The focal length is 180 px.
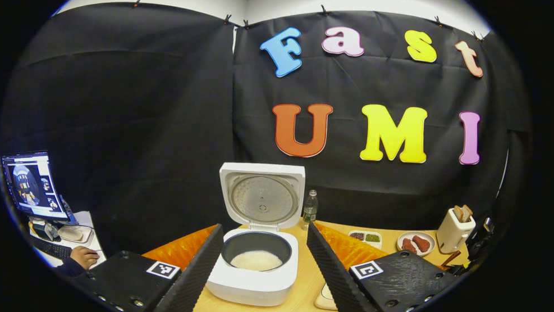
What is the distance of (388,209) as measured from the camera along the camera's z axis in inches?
27.50

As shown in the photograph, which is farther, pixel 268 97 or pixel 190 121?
pixel 268 97

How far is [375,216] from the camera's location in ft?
2.388

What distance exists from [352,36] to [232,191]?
93.1 centimetres

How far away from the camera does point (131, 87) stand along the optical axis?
53.4 cm

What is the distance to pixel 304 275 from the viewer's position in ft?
1.412

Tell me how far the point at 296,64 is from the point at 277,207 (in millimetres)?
758

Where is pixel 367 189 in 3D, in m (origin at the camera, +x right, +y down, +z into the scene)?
(0.415, 0.176, 0.738)

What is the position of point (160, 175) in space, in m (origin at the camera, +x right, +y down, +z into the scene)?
(-0.550, 0.109, 0.714)

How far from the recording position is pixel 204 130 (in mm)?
842

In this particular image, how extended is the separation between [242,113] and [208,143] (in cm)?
25.8

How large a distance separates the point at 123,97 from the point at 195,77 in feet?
1.248

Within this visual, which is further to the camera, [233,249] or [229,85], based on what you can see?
[229,85]

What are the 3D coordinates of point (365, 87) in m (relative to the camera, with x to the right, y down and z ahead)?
(0.400, -0.343, 0.681)

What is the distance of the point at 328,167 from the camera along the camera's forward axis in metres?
0.805

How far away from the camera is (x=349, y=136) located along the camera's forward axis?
0.750 m

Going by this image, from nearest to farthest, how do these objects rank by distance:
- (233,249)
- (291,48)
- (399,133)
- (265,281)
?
(265,281), (233,249), (399,133), (291,48)

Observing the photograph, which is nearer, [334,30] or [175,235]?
[334,30]

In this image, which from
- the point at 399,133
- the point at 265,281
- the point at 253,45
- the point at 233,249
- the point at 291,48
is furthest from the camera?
the point at 253,45

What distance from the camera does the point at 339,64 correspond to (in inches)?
27.73

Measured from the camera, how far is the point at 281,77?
837 millimetres

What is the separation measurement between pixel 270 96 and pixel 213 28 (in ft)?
1.959

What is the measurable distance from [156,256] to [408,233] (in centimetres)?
83.1
